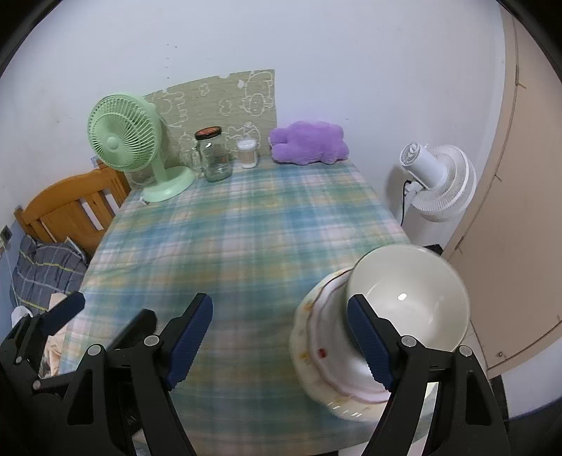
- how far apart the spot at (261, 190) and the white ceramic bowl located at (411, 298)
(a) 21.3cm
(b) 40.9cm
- (b)
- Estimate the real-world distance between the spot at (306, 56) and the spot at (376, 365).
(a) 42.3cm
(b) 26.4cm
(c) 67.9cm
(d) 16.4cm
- (c)
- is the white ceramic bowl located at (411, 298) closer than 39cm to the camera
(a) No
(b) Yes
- (b)
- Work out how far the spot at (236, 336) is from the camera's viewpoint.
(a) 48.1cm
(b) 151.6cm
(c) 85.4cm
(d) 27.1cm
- (d)
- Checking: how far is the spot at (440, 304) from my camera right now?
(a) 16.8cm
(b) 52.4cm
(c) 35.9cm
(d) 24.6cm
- (a)
